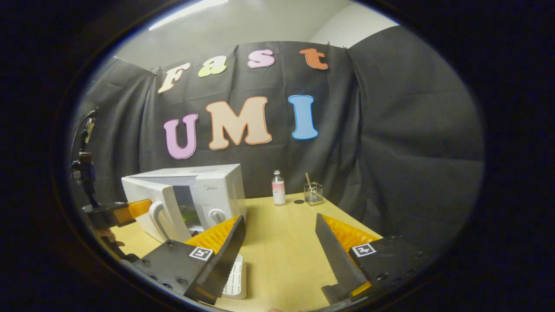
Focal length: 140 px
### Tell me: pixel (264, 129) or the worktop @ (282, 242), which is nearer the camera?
the worktop @ (282, 242)

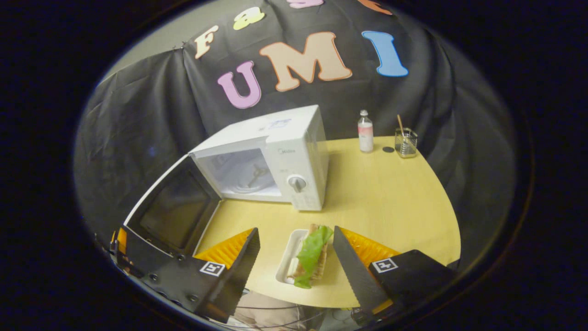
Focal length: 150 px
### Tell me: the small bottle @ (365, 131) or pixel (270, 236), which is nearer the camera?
pixel (270, 236)

